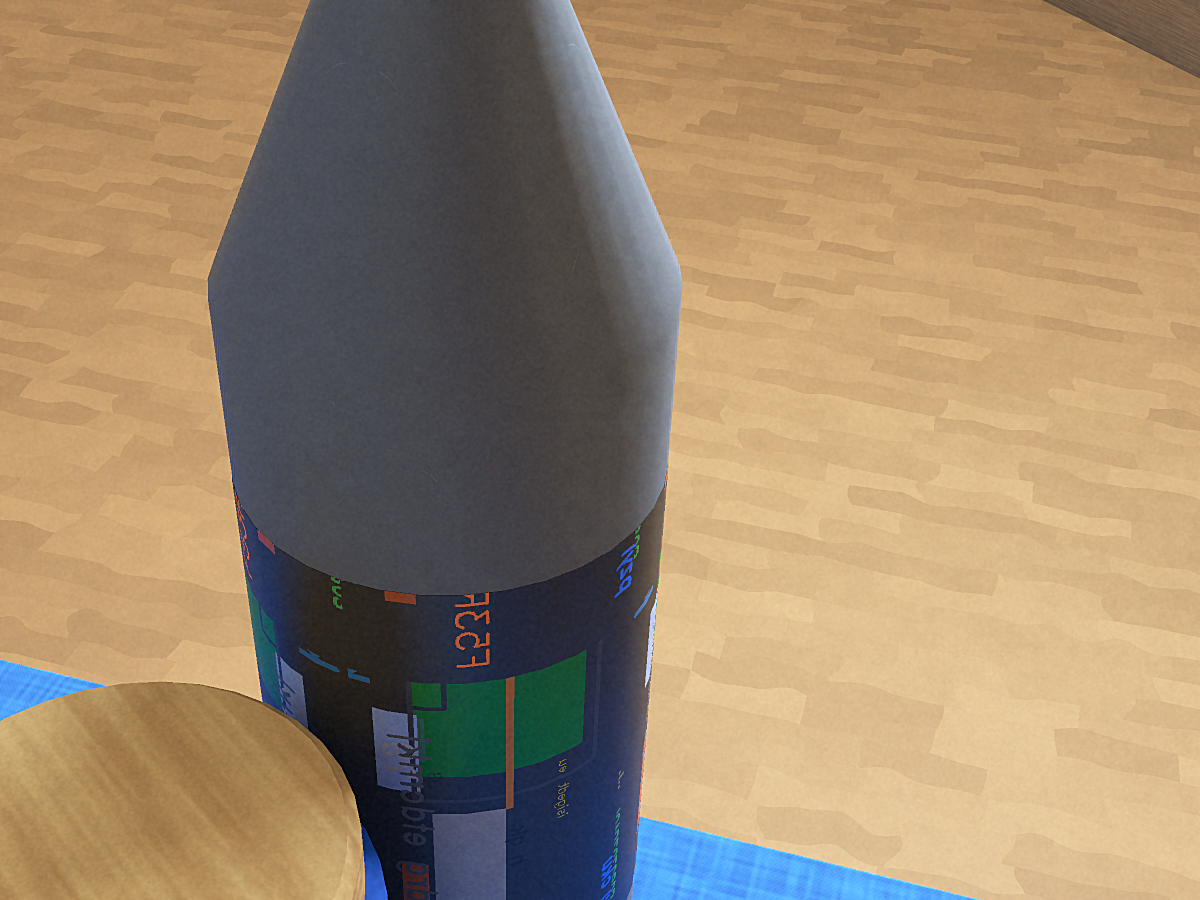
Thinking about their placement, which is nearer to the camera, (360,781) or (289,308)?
(289,308)

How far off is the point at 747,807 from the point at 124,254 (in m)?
1.243

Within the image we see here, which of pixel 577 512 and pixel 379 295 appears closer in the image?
pixel 379 295

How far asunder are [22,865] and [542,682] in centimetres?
8.5

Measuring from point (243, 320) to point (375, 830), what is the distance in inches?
4.01

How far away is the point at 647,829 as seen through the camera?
39.1 cm

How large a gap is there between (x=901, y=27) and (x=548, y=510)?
2.863 metres

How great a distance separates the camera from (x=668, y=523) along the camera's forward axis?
171.3cm

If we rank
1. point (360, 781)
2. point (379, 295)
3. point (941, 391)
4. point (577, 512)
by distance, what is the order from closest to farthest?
1. point (379, 295)
2. point (577, 512)
3. point (360, 781)
4. point (941, 391)

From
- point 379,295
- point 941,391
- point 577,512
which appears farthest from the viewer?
point 941,391

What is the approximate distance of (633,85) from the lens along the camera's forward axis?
8.711 ft

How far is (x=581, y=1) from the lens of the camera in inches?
116.50

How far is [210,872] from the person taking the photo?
0.763 feet

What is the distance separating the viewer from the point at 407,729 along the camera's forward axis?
0.258m

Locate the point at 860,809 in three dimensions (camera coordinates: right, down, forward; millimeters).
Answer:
(238, 329, 1398)

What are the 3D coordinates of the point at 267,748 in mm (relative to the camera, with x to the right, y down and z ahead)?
(-55, 49, 253)

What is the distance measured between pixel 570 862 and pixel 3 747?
0.344 ft

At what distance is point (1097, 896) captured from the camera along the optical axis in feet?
4.368

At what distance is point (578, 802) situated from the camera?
28.2 cm

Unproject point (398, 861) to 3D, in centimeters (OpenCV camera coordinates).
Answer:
(-3.7, 7.5, 28.0)

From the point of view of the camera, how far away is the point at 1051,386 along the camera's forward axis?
1.961 m

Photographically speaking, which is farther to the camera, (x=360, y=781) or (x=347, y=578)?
(x=360, y=781)

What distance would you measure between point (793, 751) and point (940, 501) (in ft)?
1.440
